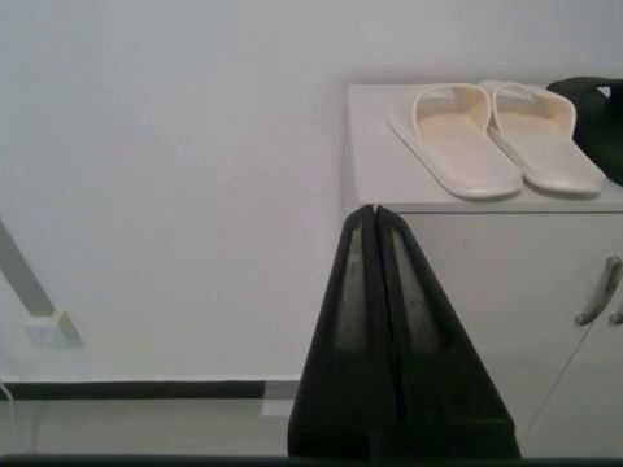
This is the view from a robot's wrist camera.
The depth of the surface at (30, 30) exceeds that of the surface at (513, 331) by 8.3 cm.
From the surface at (269, 206) to the surface at (497, 225) it is 34.4 cm.
The z-distance from the camera to the surface at (247, 61) is 47.7 cm.
Between the surface at (513, 331) and the surface at (369, 66), the distance is 32.4 cm.
The distance from the camera to the surface at (269, 206) comes out to 58.3 cm.
